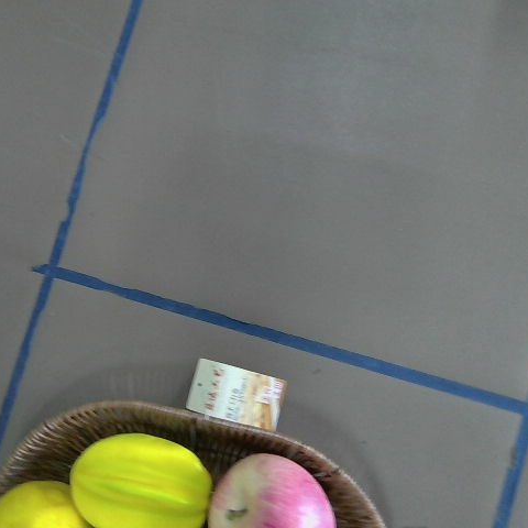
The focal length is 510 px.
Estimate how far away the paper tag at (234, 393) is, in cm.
40.4
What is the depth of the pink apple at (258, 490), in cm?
34.3
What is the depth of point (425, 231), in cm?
40.7
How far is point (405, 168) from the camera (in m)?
0.413
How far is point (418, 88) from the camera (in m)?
0.418
